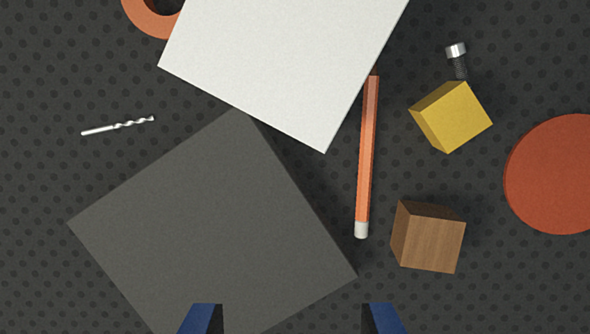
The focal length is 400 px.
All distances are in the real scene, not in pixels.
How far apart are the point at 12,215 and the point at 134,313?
12.5 cm

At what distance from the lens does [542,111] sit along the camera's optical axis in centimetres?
28.8

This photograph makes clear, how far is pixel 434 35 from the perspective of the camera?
0.281 metres

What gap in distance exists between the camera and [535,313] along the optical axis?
32.0cm

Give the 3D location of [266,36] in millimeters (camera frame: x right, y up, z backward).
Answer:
(-15, 66, -204)

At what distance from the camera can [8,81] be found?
299mm

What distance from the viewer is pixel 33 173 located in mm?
313

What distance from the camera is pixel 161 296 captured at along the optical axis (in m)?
0.302

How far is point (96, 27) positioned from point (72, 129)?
7.8cm

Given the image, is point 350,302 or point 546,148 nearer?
point 546,148

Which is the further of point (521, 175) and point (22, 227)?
point (22, 227)

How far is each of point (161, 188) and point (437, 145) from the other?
0.194m

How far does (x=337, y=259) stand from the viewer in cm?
29.0

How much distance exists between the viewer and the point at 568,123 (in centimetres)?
28.5

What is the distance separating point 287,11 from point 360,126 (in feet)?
0.388

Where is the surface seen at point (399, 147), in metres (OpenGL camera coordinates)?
(0.077, 0.014, -0.298)
